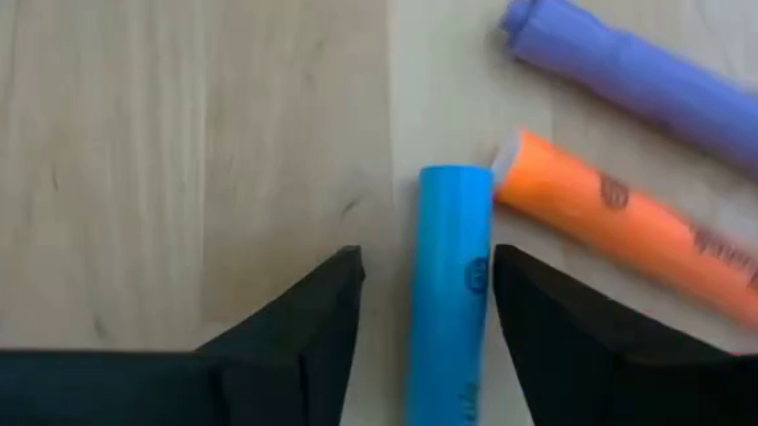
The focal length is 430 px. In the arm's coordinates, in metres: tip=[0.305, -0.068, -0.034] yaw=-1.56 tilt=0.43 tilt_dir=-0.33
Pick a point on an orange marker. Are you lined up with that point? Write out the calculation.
Orange marker: at (632, 233)
Where the gripper would land: (423, 261)
Gap right in the picture ≈ 0.045 m
Gap up in the picture ≈ 0.008 m
Picture right, in the arm's axes = (cos(yaw), sin(yaw)) = (cos(-1.56), sin(-1.56)) = (0.011, -1.000)
Picture up, in the arm's axes = (-sin(yaw), cos(yaw)) = (1.000, 0.011)
Move = gap right * picture right + gap up * picture up = 0.045 * (0.011, -1.000) + 0.008 * (1.000, 0.011) = (0.008, -0.045) m
Goal = tip + move = (0.305, -0.068) + (0.008, -0.045) = (0.313, -0.113) m
Length of the move = sqrt(0.008^2 + (-0.045)^2) = 0.046 m
Lined up (within 0.02 m)? 0.046 >= 0.02, so no
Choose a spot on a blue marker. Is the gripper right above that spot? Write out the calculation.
Blue marker: at (452, 296)
Where the gripper would land: (423, 261)
Gap right in the picture ≈ 0.003 m
Gap up in the picture ≈ -0.006 m
Picture right, in the arm's axes = (cos(yaw), sin(yaw)) = (cos(-1.56), sin(-1.56)) = (0.011, -1.000)
Picture up, in the arm's axes = (-sin(yaw), cos(yaw)) = (1.000, 0.011)
Move = gap right * picture right + gap up * picture up = 0.003 * (0.011, -1.000) + (-0.006) * (1.000, 0.011) = (-0.006, -0.003) m
Goal = tip + move = (0.305, -0.068) + (-0.006, -0.003) = (0.299, -0.071) m
Length of the move = sqrt((-0.006)^2 + (-0.003)^2) = 0.007 m
Lined up (within 0.02 m)? 0.007 < 0.02, so yes
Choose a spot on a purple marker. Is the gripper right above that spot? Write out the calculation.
Purple marker: at (658, 81)
Where the gripper would land: (423, 261)
Gap right in the picture ≈ 0.051 m
Gap up in the picture ≈ 0.043 m
Picture right, in the arm's axes = (cos(yaw), sin(yaw)) = (cos(-1.56), sin(-1.56)) = (0.011, -1.000)
Picture up, in the arm's axes = (-sin(yaw), cos(yaw)) = (1.000, 0.011)
Move = gap right * picture right + gap up * picture up = 0.051 * (0.011, -1.000) + 0.043 * (1.000, 0.011) = (0.044, -0.051) m
Goal = tip + move = (0.305, -0.068) + (0.044, -0.051) = (0.349, -0.119) m
Length of the move = sqrt(0.044^2 + (-0.051)^2) = 0.067 m
Lined up (within 0.02 m)? 0.067 >= 0.02, so no
